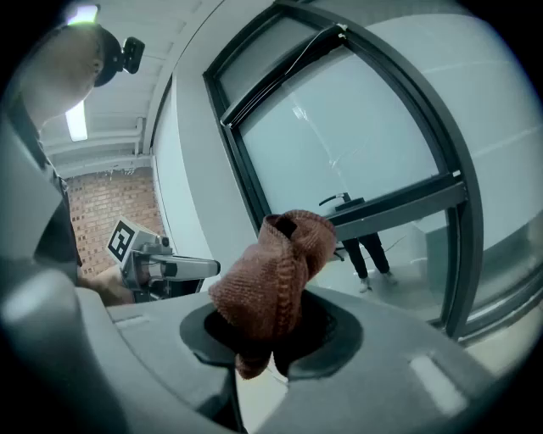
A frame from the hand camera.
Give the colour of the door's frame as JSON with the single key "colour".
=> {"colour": "black"}
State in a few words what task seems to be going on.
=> Gripping and lifting a knitted item
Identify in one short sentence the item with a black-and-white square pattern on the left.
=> It is a square marker tag attached to another hand-held gripper.
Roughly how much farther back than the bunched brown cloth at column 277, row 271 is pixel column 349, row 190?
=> 41.4 cm
